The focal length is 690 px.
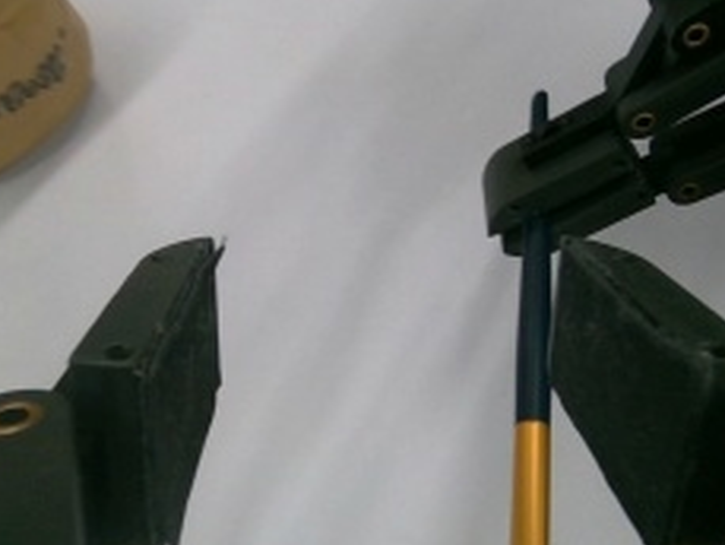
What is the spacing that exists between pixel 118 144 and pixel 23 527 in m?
0.227

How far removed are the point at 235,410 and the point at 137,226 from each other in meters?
0.077

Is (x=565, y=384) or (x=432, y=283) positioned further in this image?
(x=432, y=283)

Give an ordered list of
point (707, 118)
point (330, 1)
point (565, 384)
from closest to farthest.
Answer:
1. point (565, 384)
2. point (707, 118)
3. point (330, 1)

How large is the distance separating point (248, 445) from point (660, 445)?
0.158 metres

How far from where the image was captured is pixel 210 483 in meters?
0.210

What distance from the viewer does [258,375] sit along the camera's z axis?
226 millimetres

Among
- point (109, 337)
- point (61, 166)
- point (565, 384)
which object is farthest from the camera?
point (61, 166)

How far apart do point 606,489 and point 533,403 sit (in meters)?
0.103

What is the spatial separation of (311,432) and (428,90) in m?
0.150

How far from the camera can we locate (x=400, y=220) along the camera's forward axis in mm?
258

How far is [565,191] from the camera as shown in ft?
0.569

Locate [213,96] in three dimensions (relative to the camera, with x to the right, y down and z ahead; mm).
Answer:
(-60, -71, 273)

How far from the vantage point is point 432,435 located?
0.225m

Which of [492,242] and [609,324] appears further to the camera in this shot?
[492,242]

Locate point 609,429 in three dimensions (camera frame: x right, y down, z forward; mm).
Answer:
(31, 20, 90)

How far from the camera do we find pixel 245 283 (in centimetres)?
24.0

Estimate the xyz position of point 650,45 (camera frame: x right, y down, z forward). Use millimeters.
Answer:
(62, -49, 151)

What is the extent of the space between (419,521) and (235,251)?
10.9 cm

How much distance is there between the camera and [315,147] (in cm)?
26.8

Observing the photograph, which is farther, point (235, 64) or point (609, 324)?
point (235, 64)

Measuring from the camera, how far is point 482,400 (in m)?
0.232

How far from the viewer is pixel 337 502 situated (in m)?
0.212
